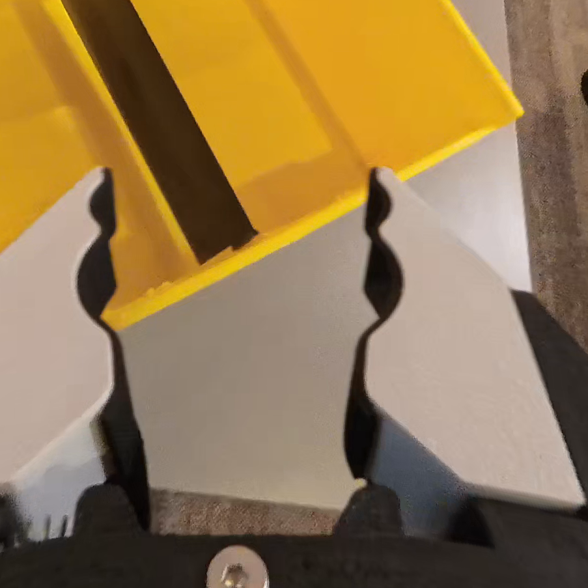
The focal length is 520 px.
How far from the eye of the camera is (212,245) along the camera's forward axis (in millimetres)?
243

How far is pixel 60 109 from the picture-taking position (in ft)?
0.85

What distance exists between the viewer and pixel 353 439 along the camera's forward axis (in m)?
0.08

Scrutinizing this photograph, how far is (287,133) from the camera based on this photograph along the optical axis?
1.026 feet

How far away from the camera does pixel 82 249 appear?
0.10 m

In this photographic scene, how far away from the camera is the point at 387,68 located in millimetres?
290

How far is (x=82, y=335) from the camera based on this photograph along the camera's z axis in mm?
81
